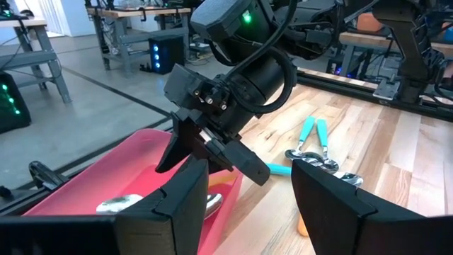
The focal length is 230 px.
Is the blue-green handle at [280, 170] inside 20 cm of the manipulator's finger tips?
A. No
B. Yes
A. No
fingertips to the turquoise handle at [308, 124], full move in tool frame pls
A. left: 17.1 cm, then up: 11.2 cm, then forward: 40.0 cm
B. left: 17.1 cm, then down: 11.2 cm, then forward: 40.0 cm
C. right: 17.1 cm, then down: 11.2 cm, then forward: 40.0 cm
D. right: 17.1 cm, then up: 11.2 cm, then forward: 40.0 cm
C. right: 17.1 cm, then down: 11.2 cm, then forward: 40.0 cm
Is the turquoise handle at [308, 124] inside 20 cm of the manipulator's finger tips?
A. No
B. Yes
A. No
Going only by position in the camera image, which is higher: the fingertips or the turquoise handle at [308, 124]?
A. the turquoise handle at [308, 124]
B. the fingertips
A. the turquoise handle at [308, 124]
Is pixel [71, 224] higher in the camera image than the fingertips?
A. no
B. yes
A. no
